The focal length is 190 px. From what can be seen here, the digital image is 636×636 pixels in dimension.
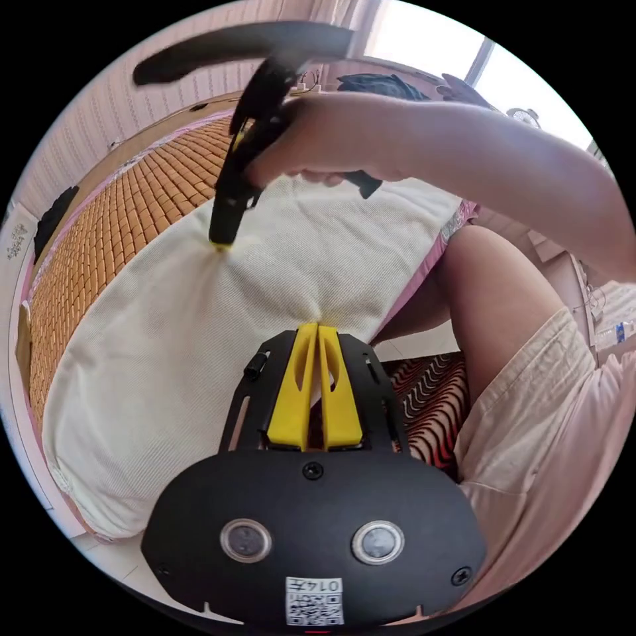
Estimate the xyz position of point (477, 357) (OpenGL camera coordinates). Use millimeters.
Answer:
(210, -43, -196)

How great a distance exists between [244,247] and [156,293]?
0.114 m

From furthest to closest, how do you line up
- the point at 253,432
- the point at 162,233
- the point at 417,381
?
the point at 417,381 > the point at 162,233 > the point at 253,432

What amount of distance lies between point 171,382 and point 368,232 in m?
0.273

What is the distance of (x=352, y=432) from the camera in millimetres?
62

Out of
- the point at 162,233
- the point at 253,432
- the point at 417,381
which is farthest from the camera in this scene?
the point at 417,381

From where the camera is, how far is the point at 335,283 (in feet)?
0.633

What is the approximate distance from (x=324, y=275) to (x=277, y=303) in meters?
0.057

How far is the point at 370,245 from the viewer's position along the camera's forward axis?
210 millimetres

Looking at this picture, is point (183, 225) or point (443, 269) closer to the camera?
point (183, 225)

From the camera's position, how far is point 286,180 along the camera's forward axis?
231 mm

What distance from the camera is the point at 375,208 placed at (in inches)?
9.00

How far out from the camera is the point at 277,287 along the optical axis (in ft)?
0.606

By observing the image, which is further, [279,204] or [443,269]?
[443,269]

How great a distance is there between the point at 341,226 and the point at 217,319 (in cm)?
18.0

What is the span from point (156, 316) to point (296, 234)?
184mm

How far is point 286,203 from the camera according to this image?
22.3 cm

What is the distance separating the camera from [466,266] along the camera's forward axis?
0.838 ft

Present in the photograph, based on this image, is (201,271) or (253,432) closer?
(253,432)

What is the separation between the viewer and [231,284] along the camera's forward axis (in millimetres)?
182

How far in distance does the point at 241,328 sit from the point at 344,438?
5.64 inches

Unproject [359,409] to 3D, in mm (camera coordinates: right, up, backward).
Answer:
(16, -34, -71)

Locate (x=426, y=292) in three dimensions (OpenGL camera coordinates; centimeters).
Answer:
(24.5, 7.5, -38.8)
